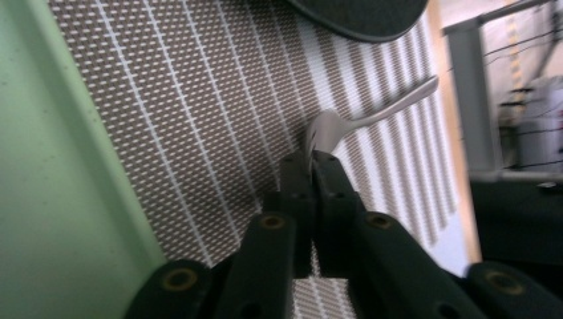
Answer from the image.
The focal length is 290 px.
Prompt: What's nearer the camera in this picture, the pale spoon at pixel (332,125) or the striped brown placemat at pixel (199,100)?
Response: The striped brown placemat is closer to the camera.

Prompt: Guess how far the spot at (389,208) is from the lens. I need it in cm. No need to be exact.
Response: It's 17 cm away.

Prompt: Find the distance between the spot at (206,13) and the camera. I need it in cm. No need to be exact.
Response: Roughly 9 cm.

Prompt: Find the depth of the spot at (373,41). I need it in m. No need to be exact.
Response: The camera is 0.12 m from the spot at (373,41).

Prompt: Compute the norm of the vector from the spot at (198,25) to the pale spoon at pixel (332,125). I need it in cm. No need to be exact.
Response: It comes to 7 cm.

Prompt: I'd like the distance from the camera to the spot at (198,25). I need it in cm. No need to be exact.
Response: Somewhere near 9 cm.

